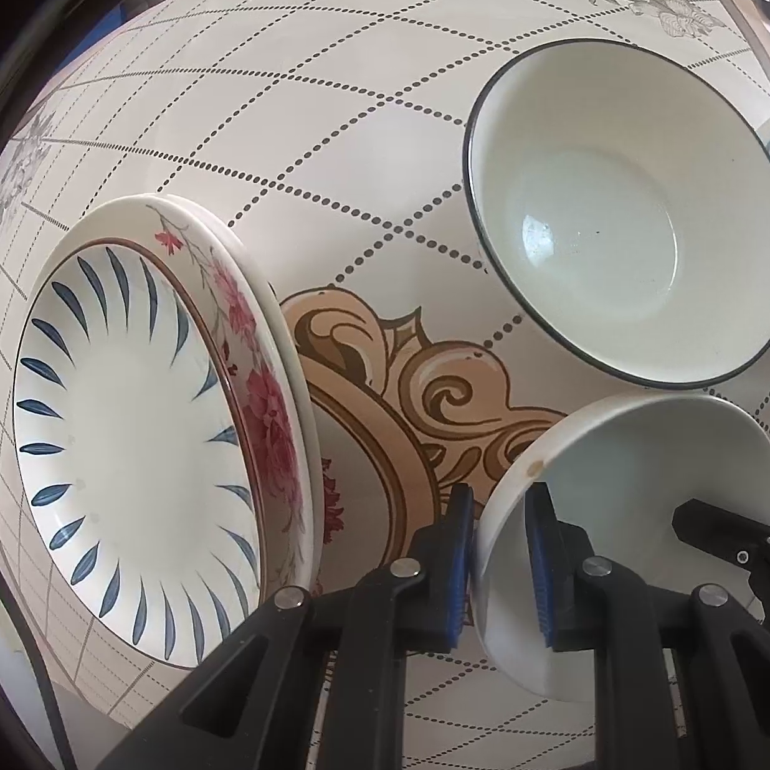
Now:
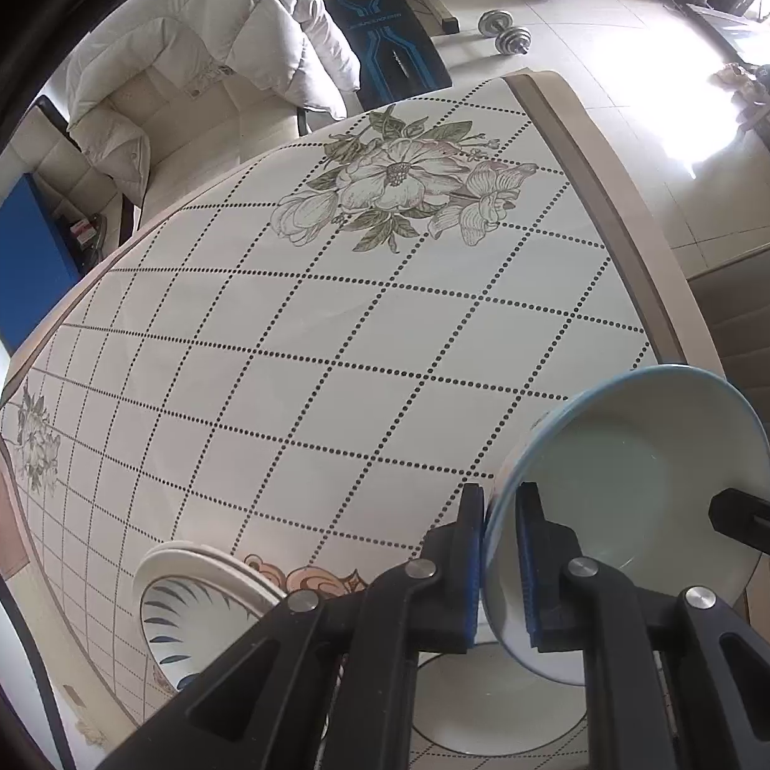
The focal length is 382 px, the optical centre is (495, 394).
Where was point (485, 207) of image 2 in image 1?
[682, 22]
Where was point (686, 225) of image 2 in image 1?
hidden
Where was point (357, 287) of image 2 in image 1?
[546, 7]
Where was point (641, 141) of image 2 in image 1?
hidden
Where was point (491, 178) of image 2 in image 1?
[687, 9]
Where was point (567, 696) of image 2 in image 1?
hidden
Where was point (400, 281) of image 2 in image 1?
[596, 22]
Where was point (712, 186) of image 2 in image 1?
out of view
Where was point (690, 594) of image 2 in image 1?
on the gripper
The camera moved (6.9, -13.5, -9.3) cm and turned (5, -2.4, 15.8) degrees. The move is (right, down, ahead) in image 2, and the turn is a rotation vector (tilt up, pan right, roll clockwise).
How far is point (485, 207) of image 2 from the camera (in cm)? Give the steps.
In image 1: (682, 22)
Lens distortion: too large to triangulate
Depth ≈ 25.0 cm
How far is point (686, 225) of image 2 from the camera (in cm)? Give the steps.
In image 1: hidden, so can't triangulate
Depth ≈ 107.0 cm
